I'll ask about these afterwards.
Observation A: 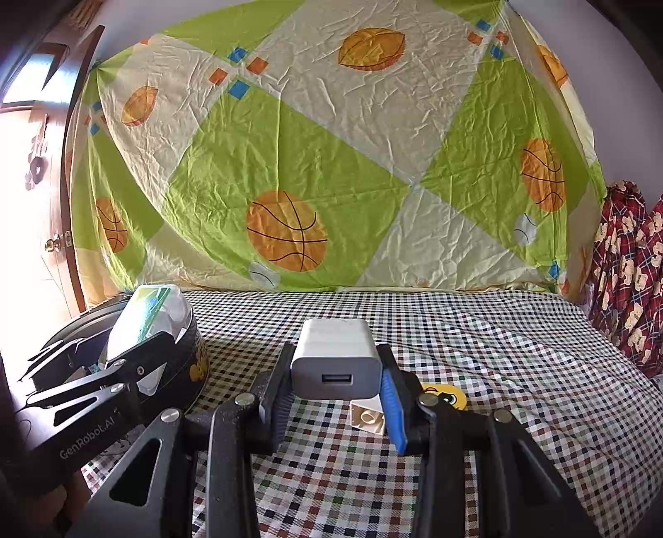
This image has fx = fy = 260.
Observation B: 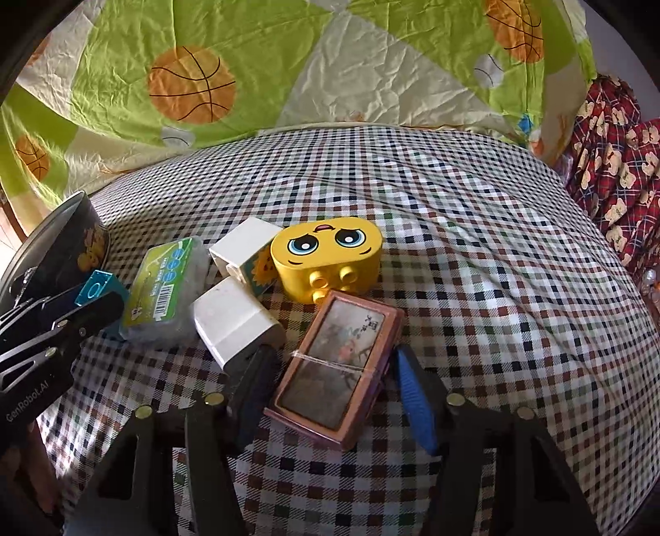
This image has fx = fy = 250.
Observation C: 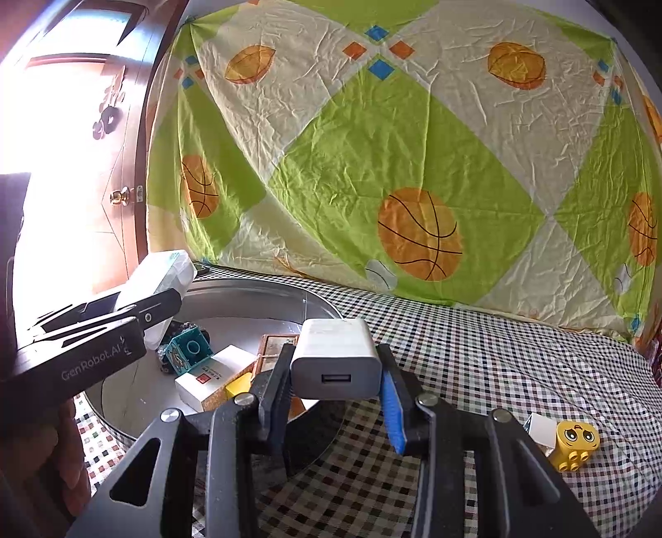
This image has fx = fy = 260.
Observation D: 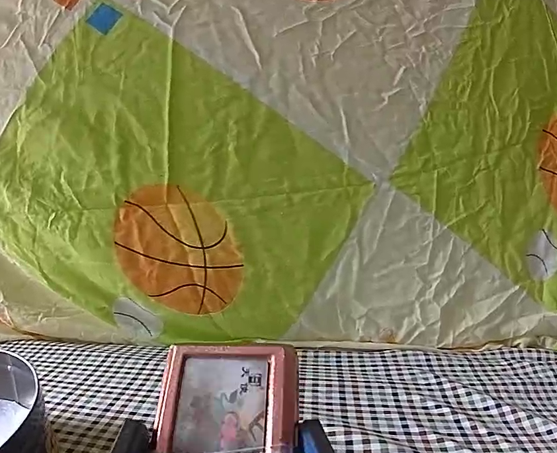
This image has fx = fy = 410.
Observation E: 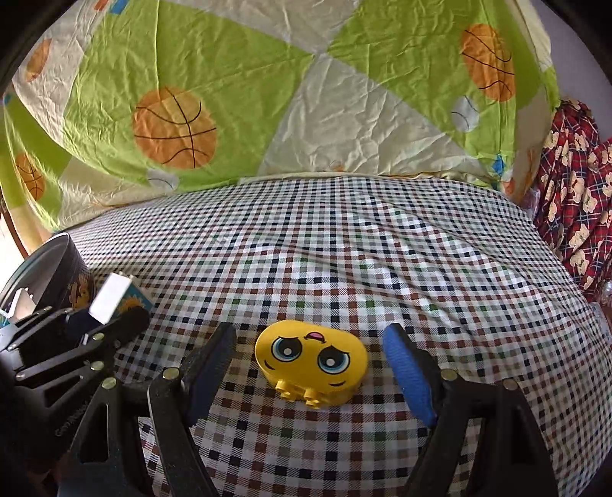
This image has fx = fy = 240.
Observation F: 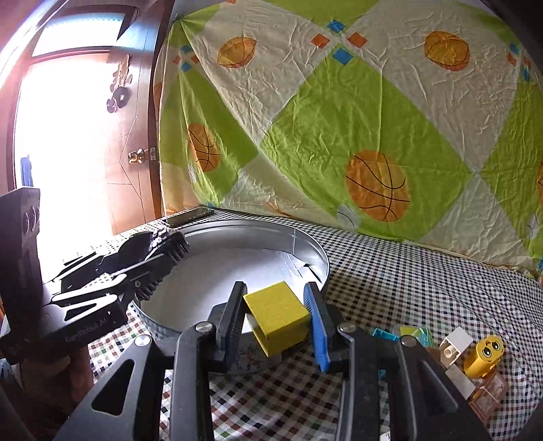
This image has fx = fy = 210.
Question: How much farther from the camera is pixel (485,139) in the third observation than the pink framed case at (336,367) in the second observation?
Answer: 8.4 inches

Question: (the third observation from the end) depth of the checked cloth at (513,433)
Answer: ~11.6 inches

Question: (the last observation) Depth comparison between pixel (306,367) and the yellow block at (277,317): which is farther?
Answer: pixel (306,367)

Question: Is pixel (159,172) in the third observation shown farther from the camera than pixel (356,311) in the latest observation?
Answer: yes

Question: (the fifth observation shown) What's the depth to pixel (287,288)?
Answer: ~7.8 inches

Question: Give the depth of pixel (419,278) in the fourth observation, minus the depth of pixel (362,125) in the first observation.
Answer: 3.7 inches

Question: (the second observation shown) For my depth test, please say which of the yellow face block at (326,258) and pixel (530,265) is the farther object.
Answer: pixel (530,265)

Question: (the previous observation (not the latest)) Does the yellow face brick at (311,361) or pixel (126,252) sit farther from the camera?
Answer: pixel (126,252)

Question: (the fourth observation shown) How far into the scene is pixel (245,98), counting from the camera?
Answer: ~18.0 inches

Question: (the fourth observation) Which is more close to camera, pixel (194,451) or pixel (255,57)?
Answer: pixel (194,451)

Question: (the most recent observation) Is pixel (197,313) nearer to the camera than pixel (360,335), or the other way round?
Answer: pixel (360,335)

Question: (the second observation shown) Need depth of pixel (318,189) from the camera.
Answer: ~8.8 inches

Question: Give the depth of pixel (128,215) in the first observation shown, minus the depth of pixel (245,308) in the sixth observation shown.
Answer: 14.8 inches

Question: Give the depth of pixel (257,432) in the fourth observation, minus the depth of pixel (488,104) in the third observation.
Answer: -7.5 inches

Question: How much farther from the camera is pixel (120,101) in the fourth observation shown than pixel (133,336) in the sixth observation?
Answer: 10.1 inches

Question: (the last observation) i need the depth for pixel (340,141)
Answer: ~16.3 inches

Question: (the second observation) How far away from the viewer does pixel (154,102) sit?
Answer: ~10.2 inches

